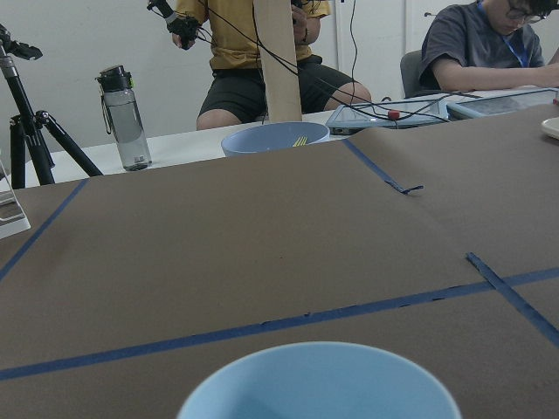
How far into the scene is the spot at pixel (417,243), counting from the camera in mm? Reply in plain English. Depth: 346 mm.
What distance separates the spot at pixel (320,104) from the spot at pixel (78,17) in mm? Reply in plain English. I get 1490 mm.
From this vantage point, how far off is the spot at pixel (78,17) in mm? Reply in plain English. Around 2096 mm.
Give me the range from the camera to the spot at pixel (196,243). Use mm. Reply in plain English. That's 390 mm.
Does the spot at pixel (525,39) sit beyond the 2300 mm mark from the camera? Reply YES or NO. NO.
